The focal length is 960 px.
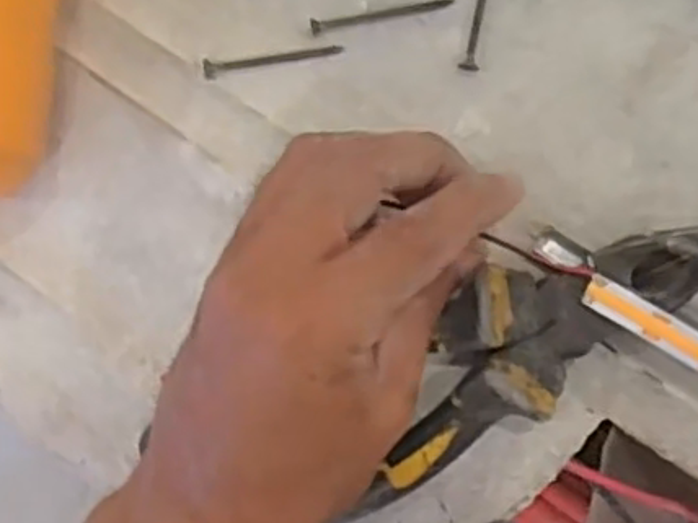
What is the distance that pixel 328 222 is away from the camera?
0.841 ft

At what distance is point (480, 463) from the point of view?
321mm

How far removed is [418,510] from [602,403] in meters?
0.071

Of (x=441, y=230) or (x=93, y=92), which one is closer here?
(x=441, y=230)

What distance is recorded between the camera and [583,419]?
12.48 inches

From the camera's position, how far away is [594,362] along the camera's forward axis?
1.035 ft

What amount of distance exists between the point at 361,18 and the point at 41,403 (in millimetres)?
175

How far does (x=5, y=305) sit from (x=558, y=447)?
0.197 meters

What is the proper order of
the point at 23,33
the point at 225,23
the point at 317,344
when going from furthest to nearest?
the point at 225,23, the point at 23,33, the point at 317,344

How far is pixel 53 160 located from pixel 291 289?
0.136 m

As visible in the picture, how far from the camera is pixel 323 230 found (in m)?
0.255

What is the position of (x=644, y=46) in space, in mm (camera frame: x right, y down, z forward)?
(97, -70, 310)

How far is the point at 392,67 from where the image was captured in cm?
31.9

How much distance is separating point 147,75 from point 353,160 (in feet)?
0.343

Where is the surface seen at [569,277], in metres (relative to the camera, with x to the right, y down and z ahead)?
(0.068, 0.005, 0.293)

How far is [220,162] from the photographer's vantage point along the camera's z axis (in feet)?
1.079

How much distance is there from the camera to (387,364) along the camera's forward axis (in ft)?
0.888

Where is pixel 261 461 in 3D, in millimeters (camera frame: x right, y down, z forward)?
(-23, 53, 256)

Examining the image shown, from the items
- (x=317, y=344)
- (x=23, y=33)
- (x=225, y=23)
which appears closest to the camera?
(x=317, y=344)

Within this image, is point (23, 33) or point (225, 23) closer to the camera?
point (23, 33)

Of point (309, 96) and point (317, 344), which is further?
point (309, 96)

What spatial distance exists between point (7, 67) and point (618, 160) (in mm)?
197

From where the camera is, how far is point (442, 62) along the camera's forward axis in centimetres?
31.6
